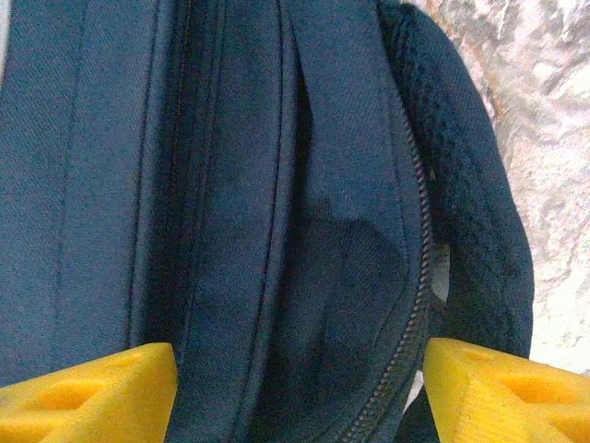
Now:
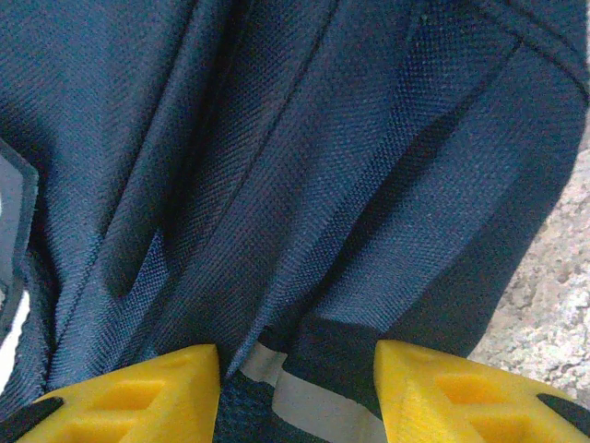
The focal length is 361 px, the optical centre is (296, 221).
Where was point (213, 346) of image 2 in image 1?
on the gripper
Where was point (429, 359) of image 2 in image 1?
on the gripper
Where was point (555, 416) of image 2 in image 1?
on the gripper
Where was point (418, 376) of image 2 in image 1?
on the gripper
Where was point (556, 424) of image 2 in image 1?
on the gripper
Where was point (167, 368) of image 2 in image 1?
on the gripper
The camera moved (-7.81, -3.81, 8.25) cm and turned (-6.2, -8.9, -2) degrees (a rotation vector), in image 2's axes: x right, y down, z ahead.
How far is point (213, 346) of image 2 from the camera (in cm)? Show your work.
In image 1: it moves with the camera, so can't triangulate
Depth ≈ 8.7 cm
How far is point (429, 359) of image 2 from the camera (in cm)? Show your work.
In image 1: it moves with the camera, so can't triangulate
Depth ≈ 7.8 cm
